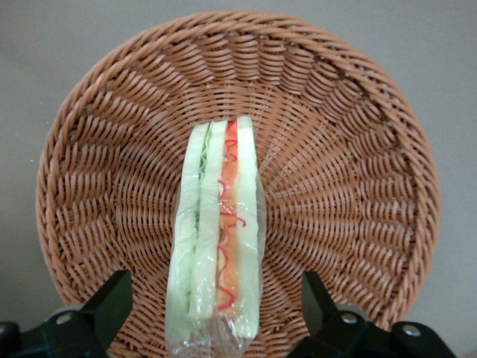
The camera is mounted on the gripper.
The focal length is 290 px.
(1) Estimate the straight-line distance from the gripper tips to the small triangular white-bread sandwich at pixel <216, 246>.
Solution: 1.9 centimetres.
